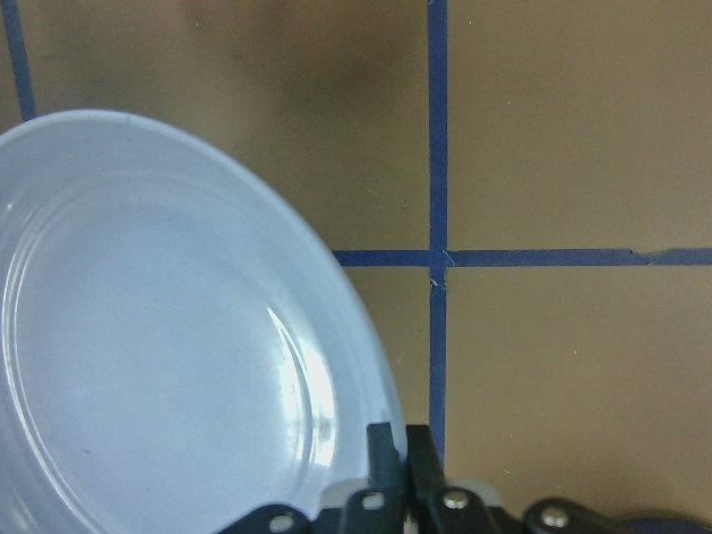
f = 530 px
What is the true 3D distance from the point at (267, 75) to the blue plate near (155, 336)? The 3D distance between the point at (267, 75) and the blue plate near (155, 336) comes to 0.164 m.
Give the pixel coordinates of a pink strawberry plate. I don't see the pink strawberry plate anywhere in the frame.
